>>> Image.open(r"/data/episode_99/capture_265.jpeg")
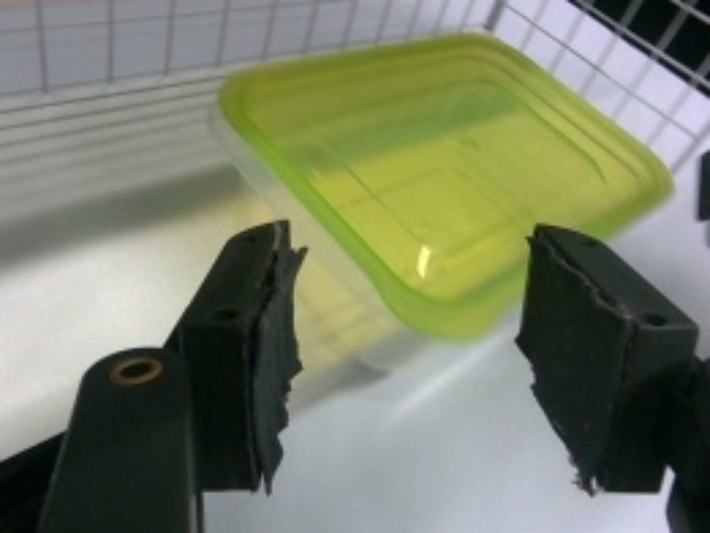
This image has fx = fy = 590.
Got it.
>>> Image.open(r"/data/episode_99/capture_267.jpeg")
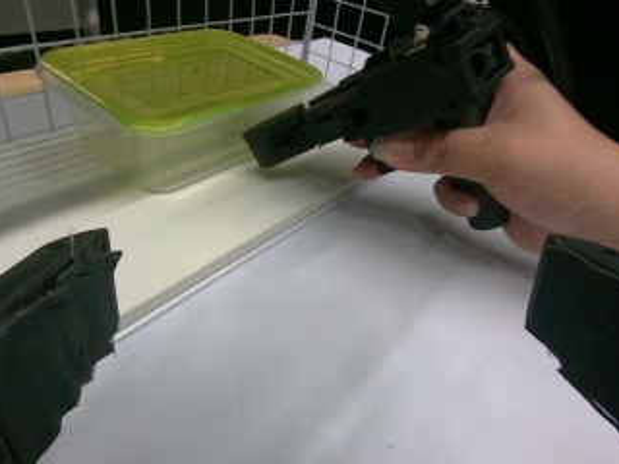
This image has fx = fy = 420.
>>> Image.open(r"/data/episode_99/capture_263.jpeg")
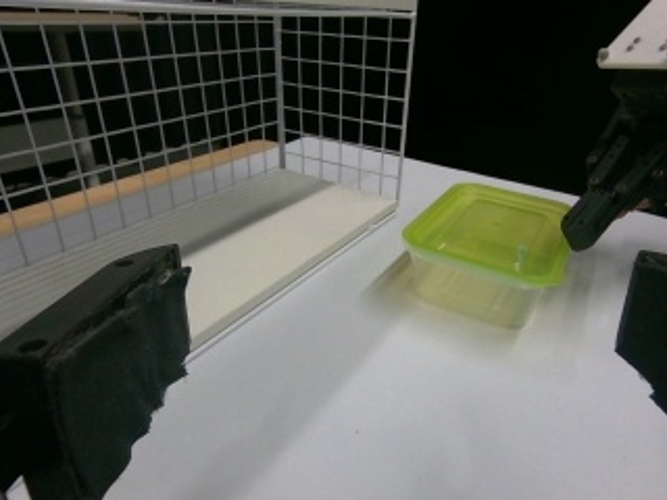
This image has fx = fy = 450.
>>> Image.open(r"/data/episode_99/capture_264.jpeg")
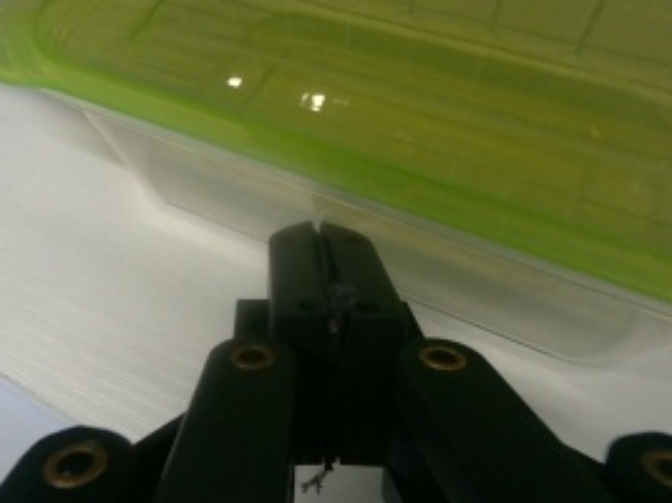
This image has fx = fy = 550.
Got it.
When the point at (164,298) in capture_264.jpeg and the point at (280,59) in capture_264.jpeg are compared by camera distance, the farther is the point at (280,59) in capture_264.jpeg.
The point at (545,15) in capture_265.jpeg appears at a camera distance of 46 centimetres.
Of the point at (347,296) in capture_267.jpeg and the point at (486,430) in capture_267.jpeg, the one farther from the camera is the point at (347,296) in capture_267.jpeg.
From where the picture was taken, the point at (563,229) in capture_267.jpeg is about 21 centimetres away.
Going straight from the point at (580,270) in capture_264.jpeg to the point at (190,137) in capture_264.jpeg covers 6 centimetres.
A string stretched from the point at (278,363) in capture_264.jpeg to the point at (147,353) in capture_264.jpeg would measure 6 centimetres.
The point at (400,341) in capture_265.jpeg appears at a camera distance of 22 centimetres.
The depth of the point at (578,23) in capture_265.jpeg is 47 centimetres.
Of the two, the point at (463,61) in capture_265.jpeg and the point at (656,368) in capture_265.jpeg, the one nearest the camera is the point at (656,368) in capture_265.jpeg.
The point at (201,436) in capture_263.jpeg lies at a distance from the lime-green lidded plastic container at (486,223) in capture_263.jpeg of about 28 centimetres.
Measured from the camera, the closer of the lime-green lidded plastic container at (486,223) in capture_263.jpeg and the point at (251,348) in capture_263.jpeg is the point at (251,348) in capture_263.jpeg.
